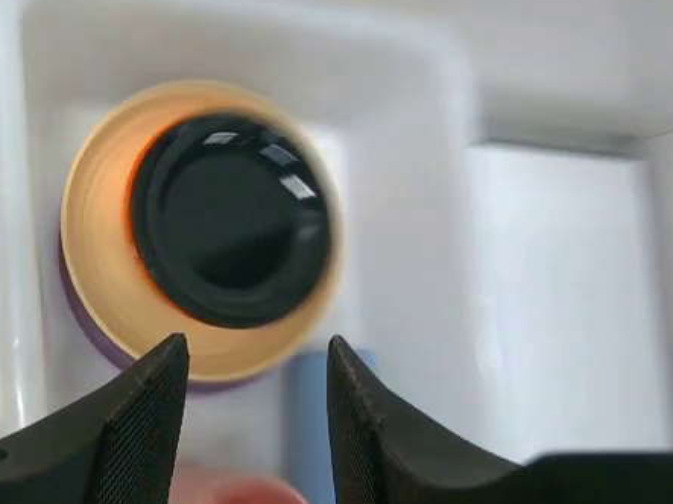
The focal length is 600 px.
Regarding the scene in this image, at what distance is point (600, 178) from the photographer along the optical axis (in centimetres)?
72.0

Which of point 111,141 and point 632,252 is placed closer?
point 111,141

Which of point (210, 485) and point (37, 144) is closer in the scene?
point (210, 485)

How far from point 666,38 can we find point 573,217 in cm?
23.0

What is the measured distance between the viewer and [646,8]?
43.8 cm

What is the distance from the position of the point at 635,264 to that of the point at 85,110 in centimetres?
62.9

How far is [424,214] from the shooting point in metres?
0.45

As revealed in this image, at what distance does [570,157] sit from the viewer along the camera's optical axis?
69.6cm

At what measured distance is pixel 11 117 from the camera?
27.6 centimetres

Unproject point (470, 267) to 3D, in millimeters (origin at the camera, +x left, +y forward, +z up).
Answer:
(-91, 420, -11)

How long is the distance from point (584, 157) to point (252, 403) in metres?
0.49

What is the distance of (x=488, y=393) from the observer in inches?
16.11

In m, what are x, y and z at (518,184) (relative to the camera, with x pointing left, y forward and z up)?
(-0.188, 0.643, 0.070)

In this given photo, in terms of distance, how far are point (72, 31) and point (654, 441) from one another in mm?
719

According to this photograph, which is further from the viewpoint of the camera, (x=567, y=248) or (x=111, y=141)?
(x=567, y=248)

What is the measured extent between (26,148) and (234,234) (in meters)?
0.16

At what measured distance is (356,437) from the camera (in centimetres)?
8.9

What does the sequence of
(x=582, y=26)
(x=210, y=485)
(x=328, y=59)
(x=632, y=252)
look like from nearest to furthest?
(x=210, y=485), (x=328, y=59), (x=582, y=26), (x=632, y=252)

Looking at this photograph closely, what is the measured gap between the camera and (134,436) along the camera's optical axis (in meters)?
0.09

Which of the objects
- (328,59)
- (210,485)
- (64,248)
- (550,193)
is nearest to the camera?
(210,485)

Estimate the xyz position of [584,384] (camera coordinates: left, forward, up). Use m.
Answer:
(-0.261, 0.653, -0.142)

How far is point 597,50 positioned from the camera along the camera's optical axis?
502 millimetres

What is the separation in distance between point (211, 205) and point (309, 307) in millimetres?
100
